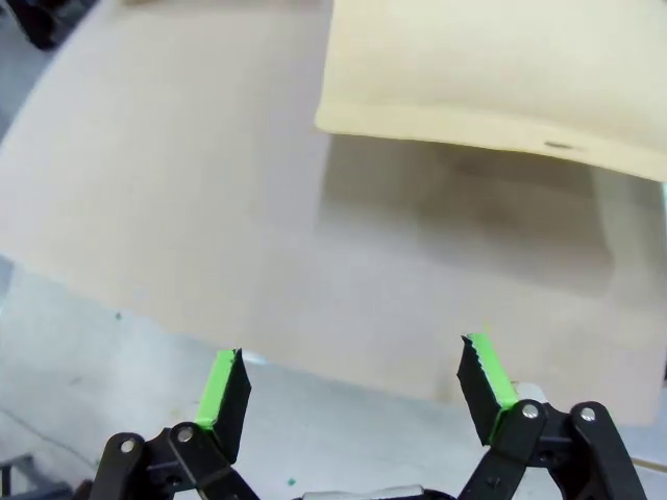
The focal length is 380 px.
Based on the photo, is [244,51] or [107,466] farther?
[244,51]

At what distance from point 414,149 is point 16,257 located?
325 millimetres

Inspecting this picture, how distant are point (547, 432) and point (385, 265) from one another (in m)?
0.14

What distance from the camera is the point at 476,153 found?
22.9 cm

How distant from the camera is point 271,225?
22.5cm

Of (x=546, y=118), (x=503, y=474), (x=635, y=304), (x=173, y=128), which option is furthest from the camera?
(x=173, y=128)

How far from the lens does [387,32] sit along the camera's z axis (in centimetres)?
16.9

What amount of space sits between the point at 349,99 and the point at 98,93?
0.836ft

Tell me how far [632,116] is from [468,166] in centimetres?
11.0

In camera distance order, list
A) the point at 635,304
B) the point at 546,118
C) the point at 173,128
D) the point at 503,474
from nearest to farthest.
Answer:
the point at 503,474, the point at 546,118, the point at 635,304, the point at 173,128

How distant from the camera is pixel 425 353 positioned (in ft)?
0.65

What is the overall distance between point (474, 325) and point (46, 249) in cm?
30.9

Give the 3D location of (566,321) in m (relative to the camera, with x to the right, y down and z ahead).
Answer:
(0.141, 0.040, 0.197)

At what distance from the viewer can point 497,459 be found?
0.07m

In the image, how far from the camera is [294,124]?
243 millimetres

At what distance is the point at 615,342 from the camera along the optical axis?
190 mm

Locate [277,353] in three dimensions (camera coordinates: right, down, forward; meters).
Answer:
(-0.031, 0.055, 0.205)

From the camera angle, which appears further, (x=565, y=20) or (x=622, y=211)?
(x=622, y=211)

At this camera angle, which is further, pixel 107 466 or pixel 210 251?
pixel 210 251

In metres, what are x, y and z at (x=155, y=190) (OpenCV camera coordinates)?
(-0.122, -0.045, 0.239)

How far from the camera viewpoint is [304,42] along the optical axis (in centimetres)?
26.5

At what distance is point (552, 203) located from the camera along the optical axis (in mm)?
216

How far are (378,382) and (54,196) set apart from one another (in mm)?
283
